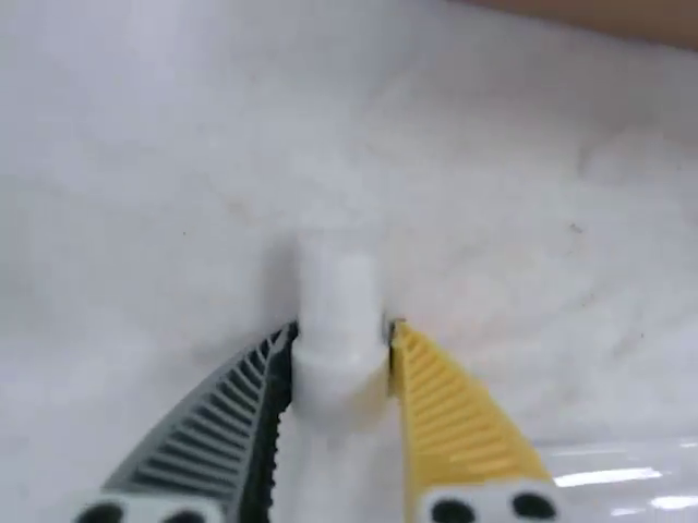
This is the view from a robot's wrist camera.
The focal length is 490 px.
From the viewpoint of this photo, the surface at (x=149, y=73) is 0.116 meters away.
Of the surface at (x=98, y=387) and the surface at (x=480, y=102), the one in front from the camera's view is the surface at (x=480, y=102).
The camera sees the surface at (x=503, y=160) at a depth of 0.124 meters.
